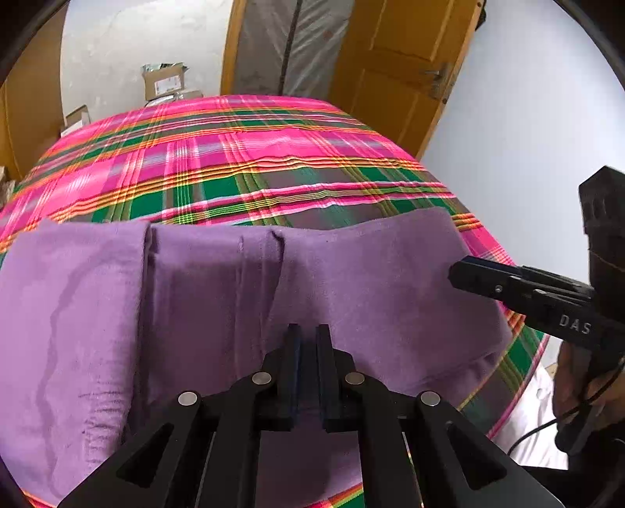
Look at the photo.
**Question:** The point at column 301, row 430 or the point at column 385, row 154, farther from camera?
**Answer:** point at column 385, row 154

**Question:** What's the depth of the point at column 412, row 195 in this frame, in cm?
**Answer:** 29.5

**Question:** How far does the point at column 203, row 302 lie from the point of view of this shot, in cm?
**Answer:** 12.6

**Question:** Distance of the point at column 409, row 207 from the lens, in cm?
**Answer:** 27.3

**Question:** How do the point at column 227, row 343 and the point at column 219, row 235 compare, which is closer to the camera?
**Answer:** point at column 227, row 343

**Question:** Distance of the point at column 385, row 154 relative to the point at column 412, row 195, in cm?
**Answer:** 12.4

